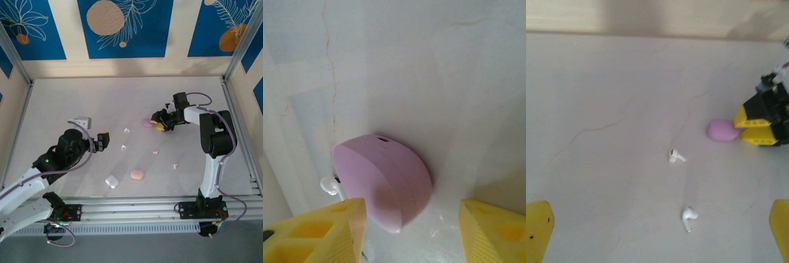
1. To center the gripper on the white earbud at [330, 185], go left or right?
left
2. Ignoring left-right and up-down, how far ahead of the fingers along the approach axis is the white earbud at [330, 185] in centimetres? Roughly is fine. Leave out the unit.
9
